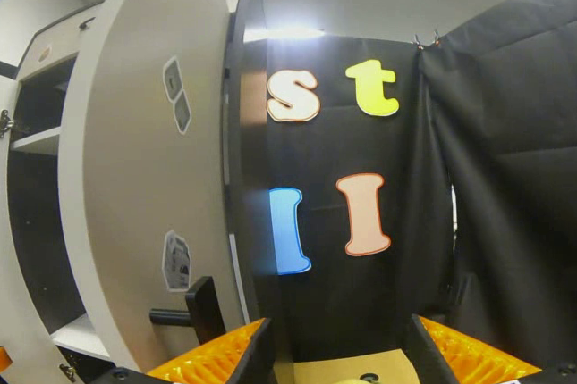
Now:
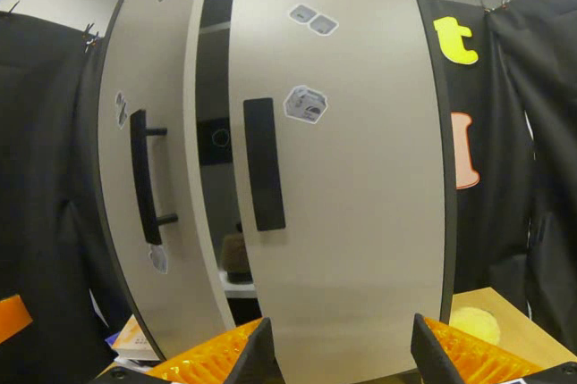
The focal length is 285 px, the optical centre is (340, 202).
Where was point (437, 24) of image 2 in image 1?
[355, 70]
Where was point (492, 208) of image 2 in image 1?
[406, 273]
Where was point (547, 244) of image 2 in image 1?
[466, 309]
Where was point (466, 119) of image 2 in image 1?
[377, 179]
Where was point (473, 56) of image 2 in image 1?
[393, 106]
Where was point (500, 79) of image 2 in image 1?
[424, 130]
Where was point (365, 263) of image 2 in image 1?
hidden
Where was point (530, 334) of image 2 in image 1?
out of view
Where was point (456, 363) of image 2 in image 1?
on the gripper
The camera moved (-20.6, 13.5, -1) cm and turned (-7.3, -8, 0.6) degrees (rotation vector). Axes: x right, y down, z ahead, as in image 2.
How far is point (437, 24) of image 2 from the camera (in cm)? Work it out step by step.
Match in image 1: (355, 70)
Lens distortion: too large to triangulate
Depth by eye ≈ 89.5 cm
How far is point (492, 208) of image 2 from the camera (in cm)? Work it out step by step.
Match in image 1: (406, 273)
Lens distortion: too large to triangulate
Depth by eye ≈ 99.7 cm
